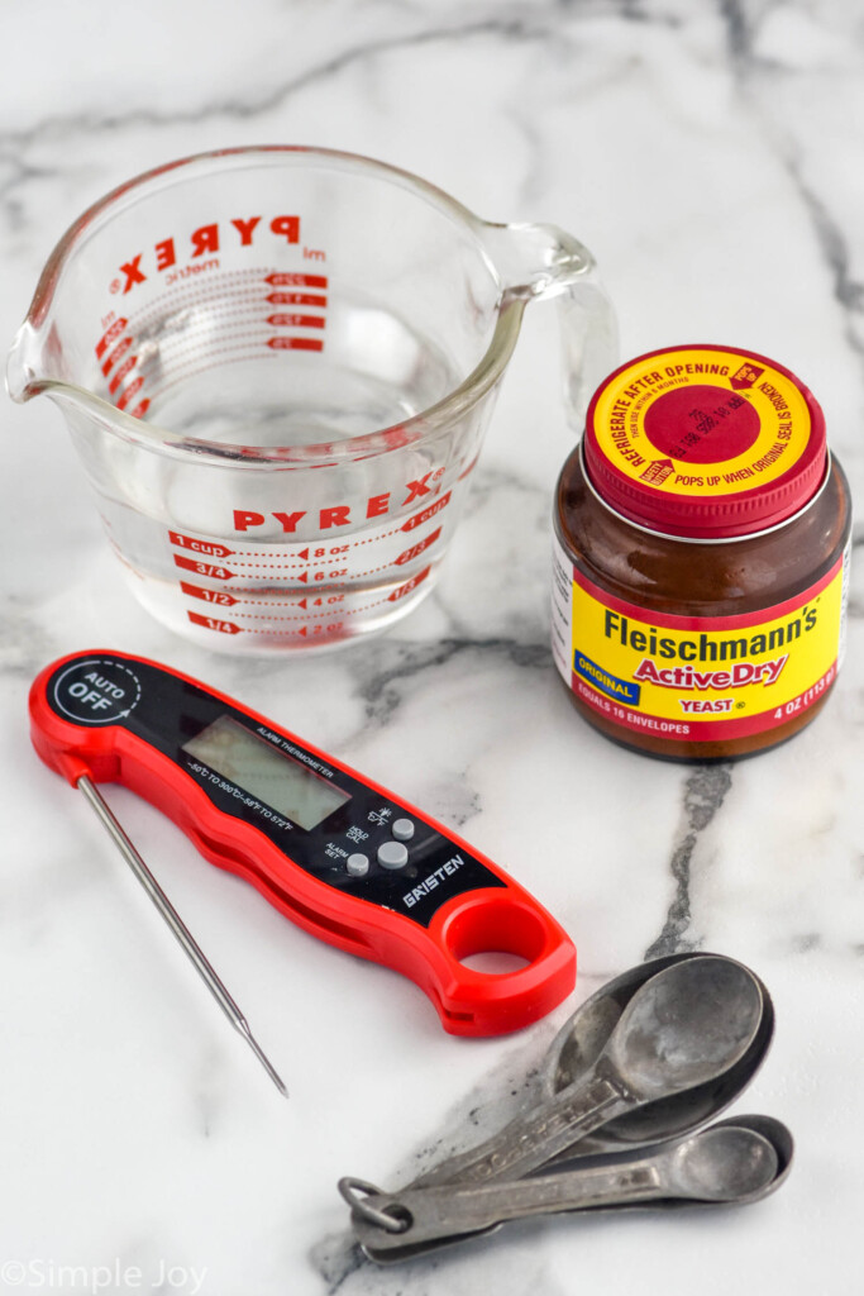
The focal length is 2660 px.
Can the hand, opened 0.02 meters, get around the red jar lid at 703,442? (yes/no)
No.
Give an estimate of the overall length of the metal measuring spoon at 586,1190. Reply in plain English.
The object referred to as the metal measuring spoon at 586,1190 is roughly 0.09 meters long.
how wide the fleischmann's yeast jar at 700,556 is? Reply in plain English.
The true width of the fleischmann's yeast jar at 700,556 is 0.07 meters.
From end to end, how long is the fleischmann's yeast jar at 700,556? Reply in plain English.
The real-world length of the fleischmann's yeast jar at 700,556 comes to approximately 0.09 meters.
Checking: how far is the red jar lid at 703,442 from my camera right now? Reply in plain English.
The scene depth at the red jar lid at 703,442 is 0.59 meters.
